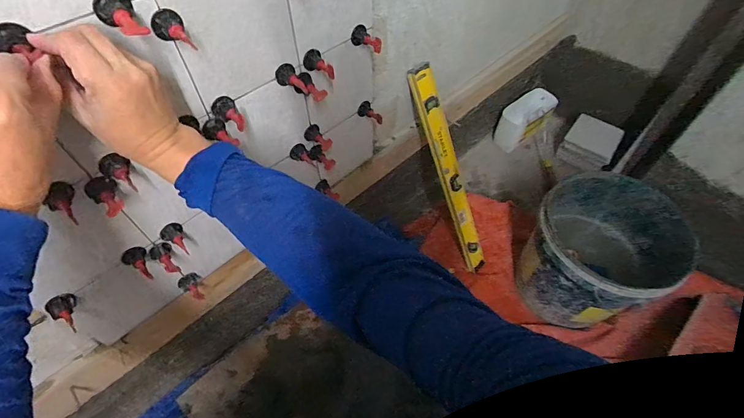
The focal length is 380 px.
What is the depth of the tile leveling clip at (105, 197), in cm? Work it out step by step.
Edge pixels: (89, 180), (121, 211)
True span ≈ 5.2 cm
Span in pixels = √((121 - 89)² + (211 - 180)²) = 45 px
Distance = focal length × true span / span in pixels = 380 × 5.2 / 45 = 43.9 cm
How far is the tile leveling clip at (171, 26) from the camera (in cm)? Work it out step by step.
Edge pixels: (153, 14), (197, 49)
True span ≈ 5.7 cm
Span in pixels = √((197 - 153)² + (49 - 14)²) = 56 px
Distance = focal length × true span / span in pixels = 380 × 5.7 / 56 = 38.7 cm
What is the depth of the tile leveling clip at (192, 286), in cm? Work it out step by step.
Edge pixels: (195, 272), (195, 299)
True span ≈ 4.5 cm
Span in pixels = 299 - 272 = 27 px
Distance = focal length × true span / span in pixels = 380 × 4.5 / 27 = 63.3 cm
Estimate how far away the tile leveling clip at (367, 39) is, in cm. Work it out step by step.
Edge pixels: (351, 32), (382, 43)
True span ≈ 5.1 cm
Span in pixels = √((382 - 351)² + (43 - 32)²) = 33 px
Distance = focal length × true span / span in pixels = 380 × 5.1 / 33 = 58.7 cm
